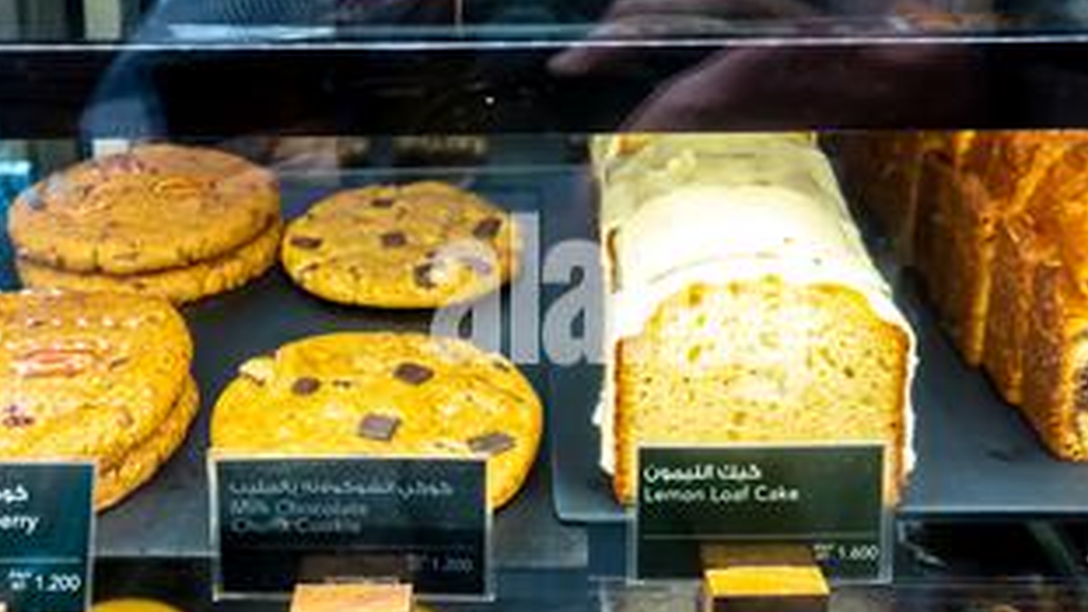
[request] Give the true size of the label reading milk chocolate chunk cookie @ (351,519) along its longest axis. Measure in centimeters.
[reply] 8.0 cm
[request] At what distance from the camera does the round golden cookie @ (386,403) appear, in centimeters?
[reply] 78.0 cm
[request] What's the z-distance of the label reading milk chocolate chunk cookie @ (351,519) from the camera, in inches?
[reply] 26.9 in
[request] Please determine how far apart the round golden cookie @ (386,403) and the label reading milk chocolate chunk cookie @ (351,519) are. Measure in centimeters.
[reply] 10.1 cm
